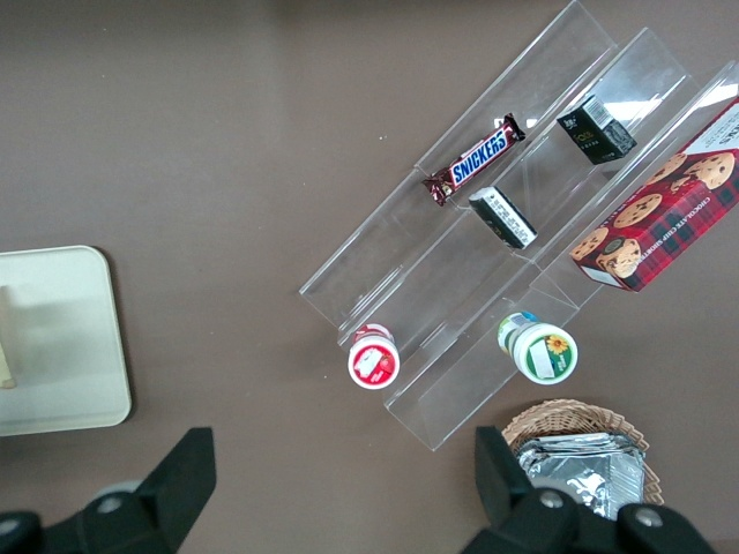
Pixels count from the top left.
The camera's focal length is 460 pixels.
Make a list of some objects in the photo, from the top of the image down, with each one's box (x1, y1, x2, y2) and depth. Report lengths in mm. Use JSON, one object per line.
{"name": "clear plastic tray", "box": [300, 1, 617, 327], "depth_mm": 624}
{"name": "clear plastic tray", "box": [338, 30, 699, 360], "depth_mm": 617}
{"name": "clear plastic tray", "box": [385, 62, 739, 449], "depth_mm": 593}
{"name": "small black box", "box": [558, 95, 636, 165], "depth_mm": 451}
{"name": "chocolate candy bar", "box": [424, 114, 525, 205], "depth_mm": 524}
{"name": "white green-lidded jar", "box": [498, 312, 578, 385], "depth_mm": 374}
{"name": "white red-lidded jar", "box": [348, 323, 400, 390], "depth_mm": 426}
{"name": "woven wicker basket", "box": [502, 399, 664, 506], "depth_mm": 625}

